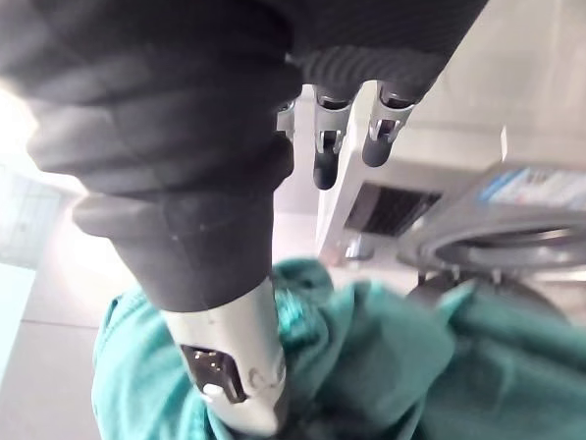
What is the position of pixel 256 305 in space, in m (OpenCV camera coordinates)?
(-0.008, 0.019, 0.066)

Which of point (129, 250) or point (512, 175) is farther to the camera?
point (512, 175)

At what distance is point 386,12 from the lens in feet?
0.197

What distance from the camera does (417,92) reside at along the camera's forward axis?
0.348ft

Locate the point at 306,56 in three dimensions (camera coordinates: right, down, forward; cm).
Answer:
(0.3, -3.5, 6.5)

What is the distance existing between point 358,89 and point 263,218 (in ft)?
0.285

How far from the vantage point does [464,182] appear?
0.864 feet

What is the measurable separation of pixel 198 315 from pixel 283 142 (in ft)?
0.133

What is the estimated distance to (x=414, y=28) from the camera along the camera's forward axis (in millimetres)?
68

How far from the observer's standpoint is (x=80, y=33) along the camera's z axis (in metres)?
0.038

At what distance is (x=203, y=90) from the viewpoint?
0.044m

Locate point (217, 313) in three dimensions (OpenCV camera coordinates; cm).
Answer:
(-1.6, 2.0, 6.2)

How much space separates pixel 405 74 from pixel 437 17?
2.1 cm

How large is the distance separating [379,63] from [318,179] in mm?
110

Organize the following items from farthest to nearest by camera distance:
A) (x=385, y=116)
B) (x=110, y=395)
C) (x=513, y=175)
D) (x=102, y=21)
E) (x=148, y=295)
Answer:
(x=513, y=175) → (x=385, y=116) → (x=110, y=395) → (x=148, y=295) → (x=102, y=21)

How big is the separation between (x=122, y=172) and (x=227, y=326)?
0.037m

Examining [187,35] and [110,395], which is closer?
[187,35]

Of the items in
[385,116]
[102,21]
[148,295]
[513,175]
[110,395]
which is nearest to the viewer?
[102,21]

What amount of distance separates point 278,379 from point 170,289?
0.036m

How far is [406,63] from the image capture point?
81 mm

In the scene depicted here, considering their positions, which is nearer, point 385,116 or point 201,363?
point 201,363

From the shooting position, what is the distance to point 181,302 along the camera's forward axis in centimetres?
6.0

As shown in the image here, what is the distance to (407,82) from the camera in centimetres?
9.4
